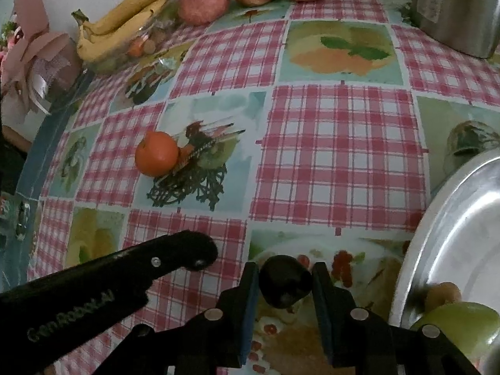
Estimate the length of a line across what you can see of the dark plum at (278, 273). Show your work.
Actual span ≈ 2.7 cm
Endpoints: (268, 258), (297, 301)
Apparent span = √((297 − 268)² + (301 − 258)²) = 52 px
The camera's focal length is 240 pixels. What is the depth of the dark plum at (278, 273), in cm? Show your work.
Distance from the camera = focal length × actual span / apparent span = 240 × 2.7 / 52 = 12.5 cm
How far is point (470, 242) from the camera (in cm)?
12.6
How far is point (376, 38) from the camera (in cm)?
19.3
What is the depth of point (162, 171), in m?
0.180
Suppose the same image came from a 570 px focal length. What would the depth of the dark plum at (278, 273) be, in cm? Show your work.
Distance from the camera = focal length × actual span / apparent span = 570 × 2.7 / 52 = 29.6 cm
